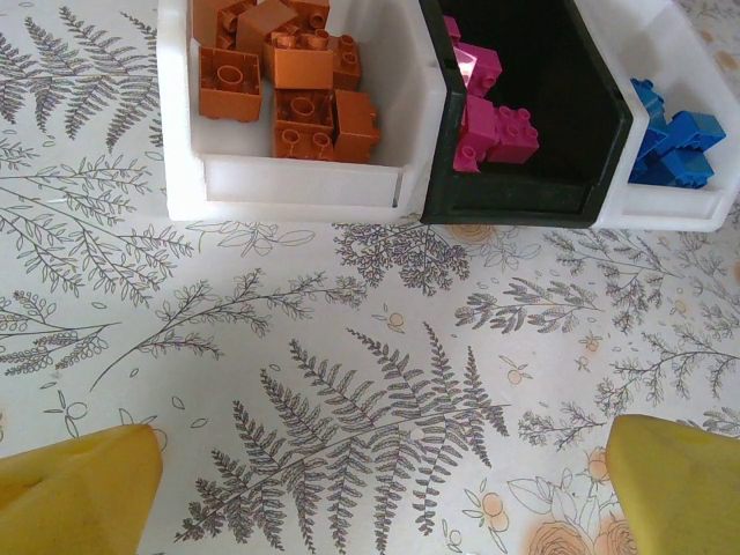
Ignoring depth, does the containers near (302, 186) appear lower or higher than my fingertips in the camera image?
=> The containers near (302, 186) is higher in the camera image.
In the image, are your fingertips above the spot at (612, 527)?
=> Yes.
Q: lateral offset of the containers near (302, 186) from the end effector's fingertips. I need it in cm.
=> Looks like 3.5 centimeters to the left.
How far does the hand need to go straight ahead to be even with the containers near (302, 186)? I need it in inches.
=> Close to 5.2 inches.
